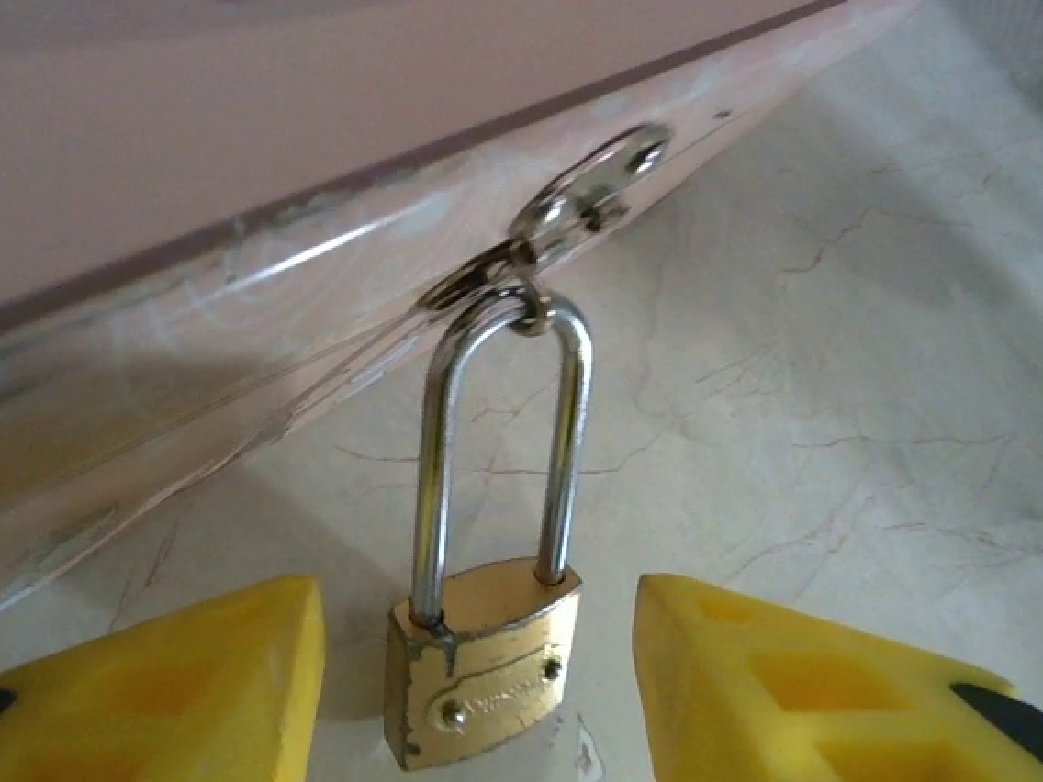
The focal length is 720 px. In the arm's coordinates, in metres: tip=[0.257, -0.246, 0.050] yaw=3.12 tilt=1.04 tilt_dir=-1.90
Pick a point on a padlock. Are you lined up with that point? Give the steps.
Padlock: pixel (480, 683)
Where the gripper would land, going straight down: (450, 625)
Gap right in the image ≈ 0.007 m
Gap up in the image ≈ -0.007 m
Image right, in the arm's axes = (cos(yaw), sin(yaw)) = (cos(3.12), sin(3.12)) = (-1.000, 0.022)
Image up, in the arm's axes = (-sin(yaw), cos(yaw)) = (-0.022, -1.000)
Move = gap right × image right + gap up × image up = 0.007 × (-1.000, 0.022) + (-0.007) × (-0.022, -1.000) = (-0.007, 0.007) m
Target = tip + move = (0.257, -0.246) + (-0.007, 0.007) = (0.250, -0.239) m
Length of the move = √((-0.007)² + 0.007²) = 0.010 m
Lined up (within 0.02 m)? 0.010 < 0.02, so yes
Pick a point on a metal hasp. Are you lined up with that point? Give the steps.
Metal hasp: pixel (583, 204)
Where the gripper would land, going straight down: (450, 625)
Gap right in the image ≈ -0.006 m, after correcting for the viewing angle (in raw pixels, the point is right of the landing spot)
Gap up in the image ≈ 0.038 m
Image right, in the arm's axes = (cos(yaw), sin(yaw)) = (cos(3.12), sin(3.12)) = (-1.000, 0.022)
Image up, in the arm's axes = (-sin(yaw), cos(yaw)) = (-0.022, -1.000)
Move = gap right × image right + gap up × image up = -0.006 × (-1.000, 0.022) + 0.038 × (-0.022, -1.000) = (0.005, -0.038) m
Target = tip + move = (0.257, -0.246) + (0.005, -0.038) = (0.262, -0.284) m
Length of the move = √(0.005² + (-0.038)²) = 0.038 m
Lined up (within 0.02 m)? 0.038 ≥ 0.02, so no
